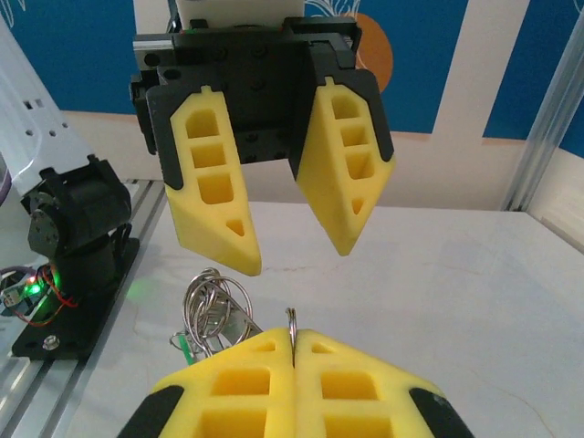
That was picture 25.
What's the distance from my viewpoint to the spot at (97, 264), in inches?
Somewhere near 15.1 inches.
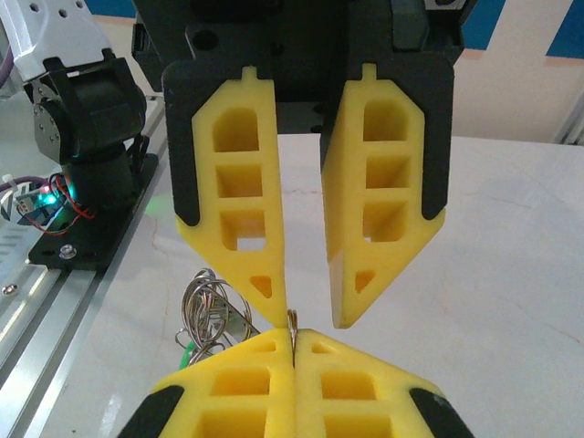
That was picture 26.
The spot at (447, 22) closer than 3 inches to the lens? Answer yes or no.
no
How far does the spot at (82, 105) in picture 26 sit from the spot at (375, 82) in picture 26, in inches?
Close to 11.2 inches.
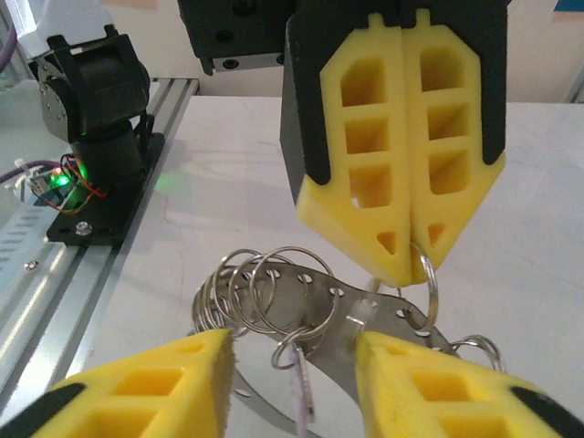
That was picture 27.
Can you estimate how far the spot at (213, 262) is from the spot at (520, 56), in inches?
That's roughly 26.2 inches.
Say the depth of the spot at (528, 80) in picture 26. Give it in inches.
The camera is 25.1 inches from the spot at (528, 80) in picture 26.
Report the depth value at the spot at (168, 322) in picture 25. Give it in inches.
Looks like 15.3 inches.
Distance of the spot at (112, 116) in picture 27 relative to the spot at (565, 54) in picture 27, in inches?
Roughly 29.8 inches in a straight line.
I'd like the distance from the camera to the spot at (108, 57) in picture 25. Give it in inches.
It's roughly 22.7 inches from the lens.
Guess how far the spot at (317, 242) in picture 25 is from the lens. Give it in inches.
Estimated at 21.8 inches.
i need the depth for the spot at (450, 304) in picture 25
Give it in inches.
17.9 inches from the camera.
